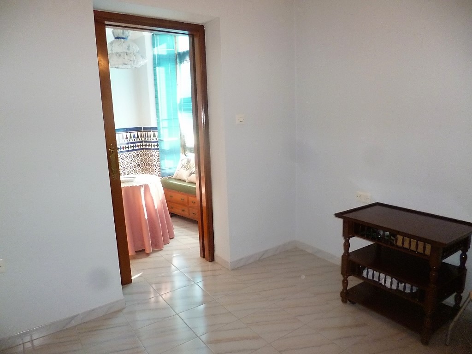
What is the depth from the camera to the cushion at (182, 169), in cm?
487.0
